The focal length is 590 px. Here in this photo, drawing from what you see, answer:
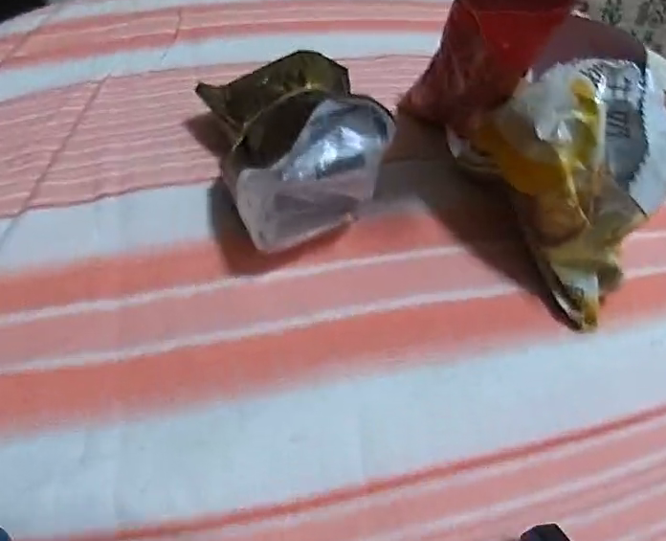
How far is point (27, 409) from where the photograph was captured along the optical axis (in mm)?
112

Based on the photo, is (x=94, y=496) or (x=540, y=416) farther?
(x=540, y=416)

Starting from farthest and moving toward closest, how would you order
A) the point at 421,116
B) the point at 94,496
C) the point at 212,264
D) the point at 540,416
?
the point at 421,116, the point at 212,264, the point at 540,416, the point at 94,496

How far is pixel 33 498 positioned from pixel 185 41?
20.6 cm

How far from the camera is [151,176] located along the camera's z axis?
0.17 m

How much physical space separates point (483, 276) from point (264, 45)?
150mm

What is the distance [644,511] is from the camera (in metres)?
0.11

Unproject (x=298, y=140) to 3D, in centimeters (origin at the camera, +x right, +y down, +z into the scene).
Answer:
(-0.8, -3.0, 13.4)

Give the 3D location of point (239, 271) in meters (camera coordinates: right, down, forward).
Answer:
(-0.023, 0.000, 0.147)

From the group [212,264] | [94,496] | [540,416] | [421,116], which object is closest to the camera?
[94,496]

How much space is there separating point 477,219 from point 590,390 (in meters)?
0.06

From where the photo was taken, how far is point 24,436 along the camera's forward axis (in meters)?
0.11

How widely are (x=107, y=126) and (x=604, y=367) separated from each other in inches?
6.81

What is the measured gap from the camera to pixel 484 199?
17.9 centimetres

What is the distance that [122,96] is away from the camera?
8.14 inches

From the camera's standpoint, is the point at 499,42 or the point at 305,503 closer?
the point at 305,503

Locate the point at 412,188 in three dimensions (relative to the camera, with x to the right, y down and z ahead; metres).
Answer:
(0.025, -0.026, 0.179)

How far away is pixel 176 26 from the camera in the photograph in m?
0.26

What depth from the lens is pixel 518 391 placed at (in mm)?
130

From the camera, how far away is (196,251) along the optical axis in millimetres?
150

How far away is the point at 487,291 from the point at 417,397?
0.04 meters

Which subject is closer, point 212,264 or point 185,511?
point 185,511

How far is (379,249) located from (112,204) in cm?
7.7
